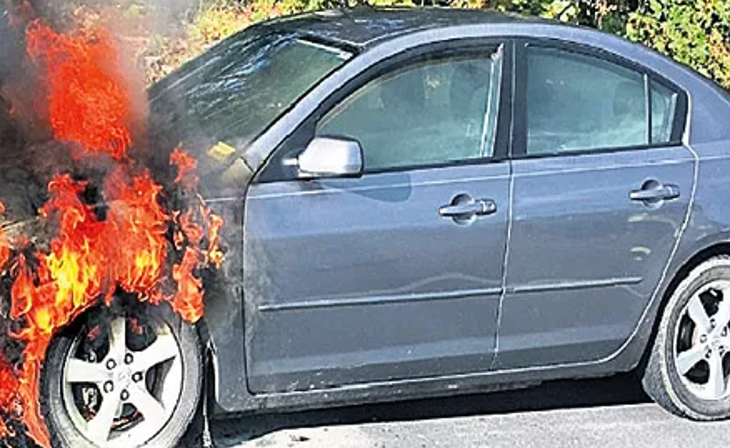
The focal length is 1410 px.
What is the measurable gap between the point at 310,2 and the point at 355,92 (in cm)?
636

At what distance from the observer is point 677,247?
20.2 ft

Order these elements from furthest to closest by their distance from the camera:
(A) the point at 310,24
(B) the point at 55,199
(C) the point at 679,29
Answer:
1. (C) the point at 679,29
2. (A) the point at 310,24
3. (B) the point at 55,199

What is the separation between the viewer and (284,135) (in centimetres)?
555

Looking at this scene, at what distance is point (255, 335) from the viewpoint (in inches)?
217

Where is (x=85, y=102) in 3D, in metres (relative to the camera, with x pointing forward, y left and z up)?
(5.83, 1.16, 0.50)

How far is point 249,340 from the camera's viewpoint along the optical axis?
217 inches

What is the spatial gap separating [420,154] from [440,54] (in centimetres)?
45

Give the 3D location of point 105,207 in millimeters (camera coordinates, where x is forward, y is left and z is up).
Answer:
(5331, 982, 63)

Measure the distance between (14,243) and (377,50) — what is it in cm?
166

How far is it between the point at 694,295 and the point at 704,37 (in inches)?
278

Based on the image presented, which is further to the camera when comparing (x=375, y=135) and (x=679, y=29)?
(x=679, y=29)

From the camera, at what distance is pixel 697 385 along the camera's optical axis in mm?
6422

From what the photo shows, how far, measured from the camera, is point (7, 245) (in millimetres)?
5208

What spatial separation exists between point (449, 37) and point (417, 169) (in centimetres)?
61

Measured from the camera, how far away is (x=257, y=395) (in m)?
5.59

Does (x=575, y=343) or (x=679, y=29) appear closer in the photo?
(x=575, y=343)

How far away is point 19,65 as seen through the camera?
6.17 m

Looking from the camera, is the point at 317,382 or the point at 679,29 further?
the point at 679,29

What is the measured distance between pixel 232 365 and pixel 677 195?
2080 millimetres

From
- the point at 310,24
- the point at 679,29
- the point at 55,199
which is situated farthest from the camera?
the point at 679,29

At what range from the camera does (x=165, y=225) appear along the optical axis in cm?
533

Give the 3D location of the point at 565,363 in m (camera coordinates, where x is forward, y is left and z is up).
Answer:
(6.11, -0.87, -0.61)
